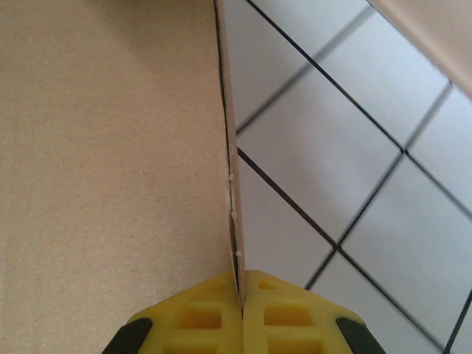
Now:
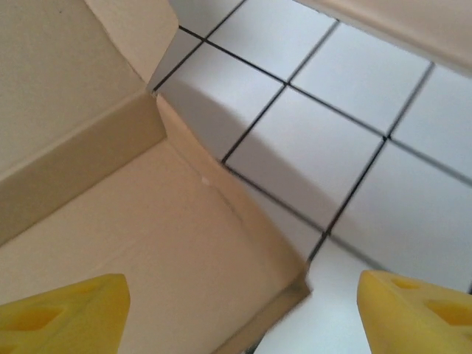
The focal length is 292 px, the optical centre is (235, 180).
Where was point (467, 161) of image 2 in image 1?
out of view
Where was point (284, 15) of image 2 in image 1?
[399, 57]
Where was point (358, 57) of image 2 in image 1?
[469, 134]
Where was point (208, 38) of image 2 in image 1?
[317, 61]
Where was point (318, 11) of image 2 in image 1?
[431, 63]
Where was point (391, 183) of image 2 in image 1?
out of view
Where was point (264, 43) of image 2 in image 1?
[380, 89]
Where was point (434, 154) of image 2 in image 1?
out of view
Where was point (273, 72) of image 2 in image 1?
[390, 131]
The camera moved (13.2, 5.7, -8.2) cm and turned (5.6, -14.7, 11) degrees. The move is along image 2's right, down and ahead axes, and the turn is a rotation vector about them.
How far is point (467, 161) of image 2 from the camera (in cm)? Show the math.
Match in image 1: out of view, so can't triangulate
Depth by eye ~ 23.3 cm
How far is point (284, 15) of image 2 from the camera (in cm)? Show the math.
Match in image 1: (399, 57)
Lens distortion: small
With the camera's turn undone = (399, 57) rotated by (-5.6, 14.7, -11) degrees = (475, 29)
Parallax in x = 475 - 284 = 191 px
Pixels from centre = 475 - 235 = 240 px
Depth = (focal length * move right - pixels from centre * move ahead) / parallax = (292 * 13.2 - 240 * (-8.2)) / 191 = (3854.4 - (-1968)) / 191 = 5822.4 / 191 = 30.5 cm
